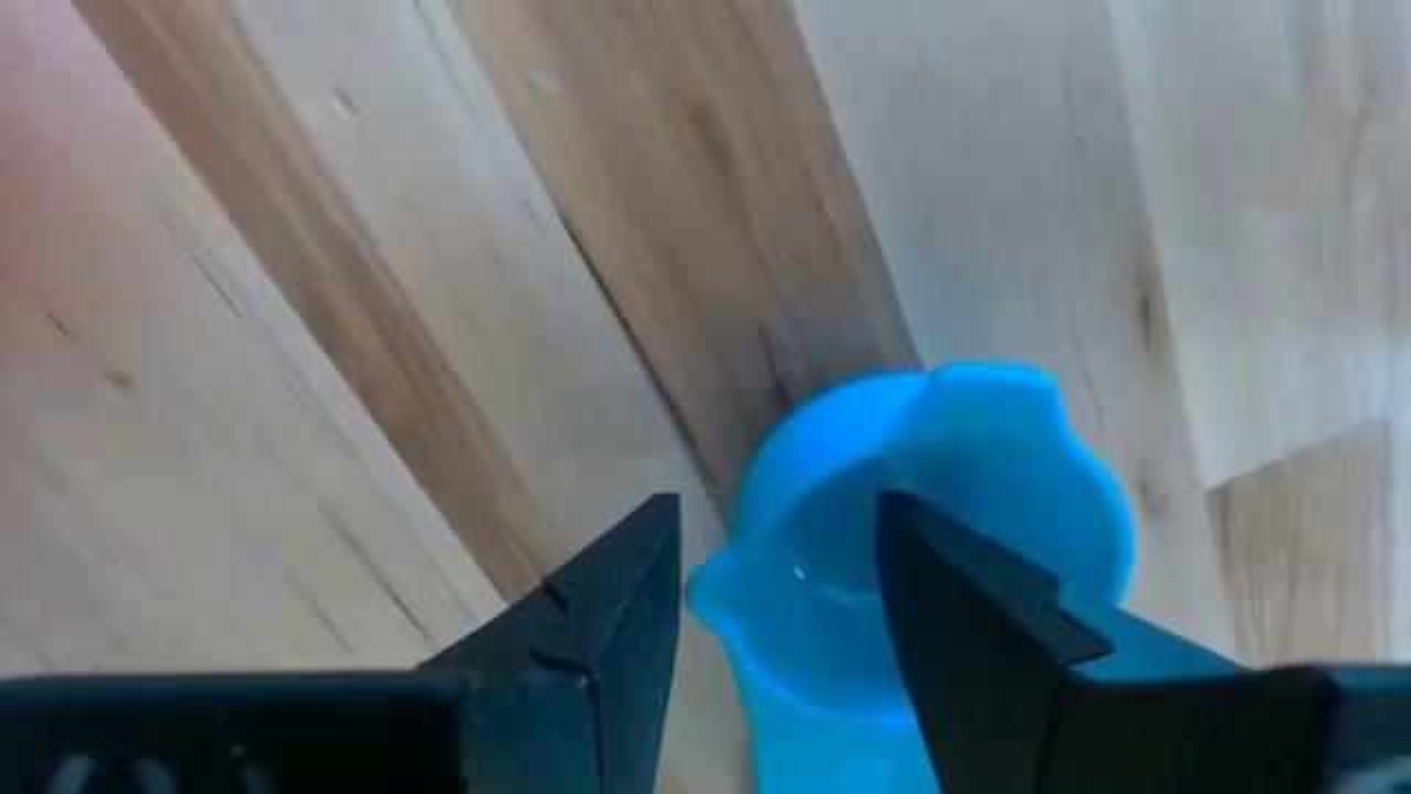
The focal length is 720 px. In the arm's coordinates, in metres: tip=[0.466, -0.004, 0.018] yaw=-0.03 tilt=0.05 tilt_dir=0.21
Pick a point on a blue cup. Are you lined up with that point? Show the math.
Blue cup: at (953, 433)
Spot straight below the gripper: (788, 521)
Gap right in the image ≈ 0.020 m
Gap up in the image ≈ 0.018 m
Image right, in the arm's axes = (cos(yaw), sin(yaw)) = (cos(-0.03), sin(-0.03)) = (1.000, -0.030)
Image up, in the arm's axes = (-sin(yaw), cos(yaw)) = (0.030, 1.000)
Move = gap right · image right + gap up · image up = 0.020 · (1.000, -0.030) + 0.018 · (0.030, 1.000) = (0.021, 0.017) m
Target = tip + move = (0.466, -0.004) + (0.021, 0.017) = (0.487, 0.013) m
Distance to move = √(0.021² + 0.017²) = 0.027 m
Lined up (within 0.02 m)? 0.027 ≥ 0.02, so no
